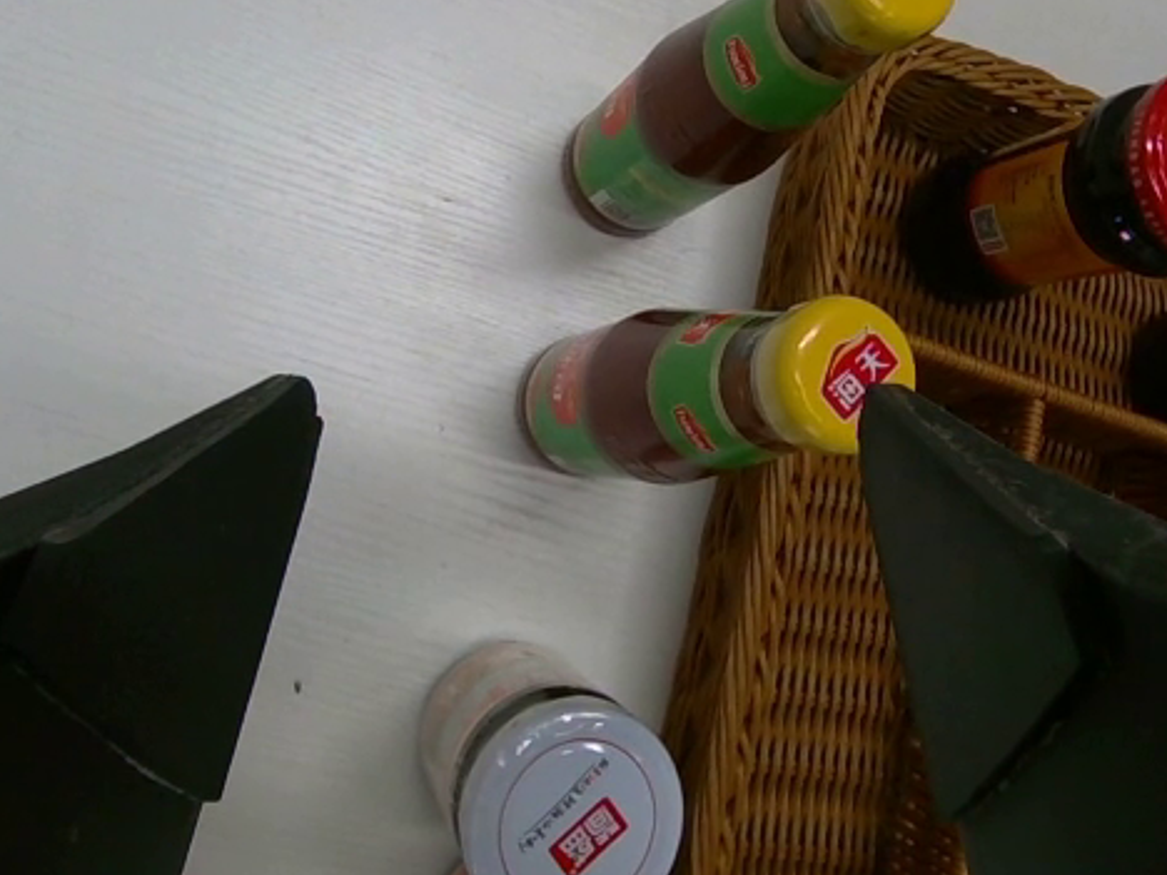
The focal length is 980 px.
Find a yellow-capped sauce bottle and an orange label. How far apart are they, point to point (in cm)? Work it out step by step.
Yellow-capped sauce bottle: at (716, 103), depth ≈ 27.5 cm
Orange label: at (1026, 235), depth ≈ 36.1 cm
Gap in the image plane ≈ 12.7 cm
Depth gap = 36.1 − 27.5 = 8.6 cm
Straight-line distance = √(gap in the image plane² + depth gap²) = √(12.7² + 8.6²) = 15.3 cm
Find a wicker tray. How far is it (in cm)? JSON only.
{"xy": [789, 731], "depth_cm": 38.0}
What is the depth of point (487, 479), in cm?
36.3
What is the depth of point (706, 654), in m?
0.35
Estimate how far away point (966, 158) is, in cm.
41.4
